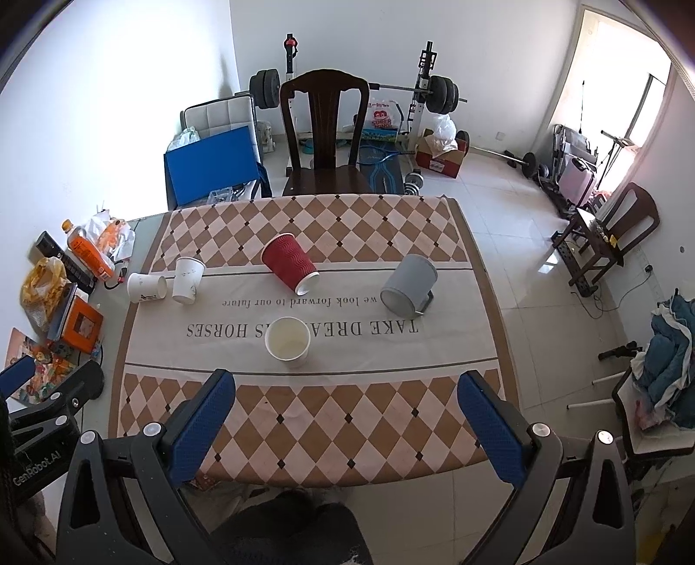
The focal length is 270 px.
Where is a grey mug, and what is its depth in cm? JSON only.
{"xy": [409, 285], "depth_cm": 49.2}
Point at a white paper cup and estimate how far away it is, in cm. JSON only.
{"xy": [288, 341], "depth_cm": 49.1}
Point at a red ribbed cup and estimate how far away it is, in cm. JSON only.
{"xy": [290, 263], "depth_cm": 51.8}
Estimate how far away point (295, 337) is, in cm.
49.2
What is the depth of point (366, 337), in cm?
52.0
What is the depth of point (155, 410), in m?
0.415
